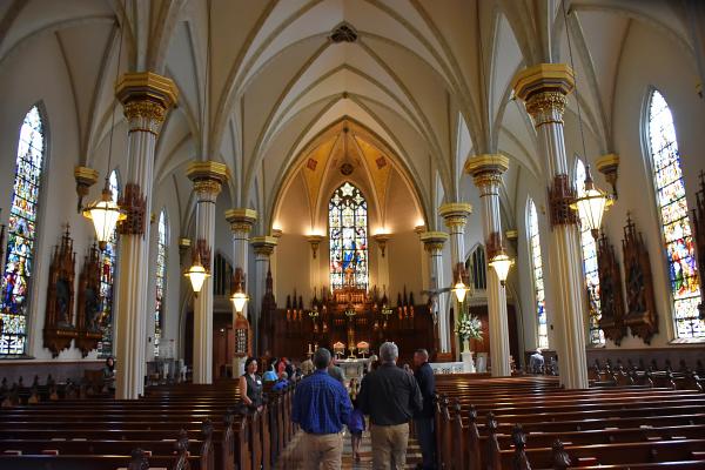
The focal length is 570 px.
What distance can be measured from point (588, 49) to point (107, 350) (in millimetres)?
19341

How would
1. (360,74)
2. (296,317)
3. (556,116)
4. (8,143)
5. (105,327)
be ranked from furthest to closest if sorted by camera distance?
(296,317) → (360,74) → (105,327) → (8,143) → (556,116)

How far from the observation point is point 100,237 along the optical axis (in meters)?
10.2

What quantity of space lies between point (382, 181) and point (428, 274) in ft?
21.5

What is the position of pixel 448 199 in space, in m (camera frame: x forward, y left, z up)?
(22.97, -3.87, 1.45)

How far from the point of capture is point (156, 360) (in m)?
24.9

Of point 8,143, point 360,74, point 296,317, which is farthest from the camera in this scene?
point 296,317

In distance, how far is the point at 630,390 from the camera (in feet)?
31.2

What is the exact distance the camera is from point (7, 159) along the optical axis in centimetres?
1527

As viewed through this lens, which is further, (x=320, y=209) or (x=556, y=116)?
(x=320, y=209)

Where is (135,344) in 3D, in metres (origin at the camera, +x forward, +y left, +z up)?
(11.16, 4.26, -2.16)

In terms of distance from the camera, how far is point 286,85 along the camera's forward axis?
74.4 feet

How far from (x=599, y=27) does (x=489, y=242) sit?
24.4ft

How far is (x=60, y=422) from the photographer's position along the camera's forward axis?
6.72 meters

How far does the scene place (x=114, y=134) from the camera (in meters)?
20.8

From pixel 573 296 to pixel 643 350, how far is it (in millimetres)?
7913

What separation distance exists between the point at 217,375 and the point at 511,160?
18941 mm

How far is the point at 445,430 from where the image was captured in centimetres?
780

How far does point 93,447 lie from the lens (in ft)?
17.5

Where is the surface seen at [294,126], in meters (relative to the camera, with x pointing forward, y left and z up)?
(27.98, 2.87, 5.36)

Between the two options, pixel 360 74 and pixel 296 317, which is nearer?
pixel 360 74

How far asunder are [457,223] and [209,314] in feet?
34.8

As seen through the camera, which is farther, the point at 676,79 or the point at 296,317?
the point at 296,317
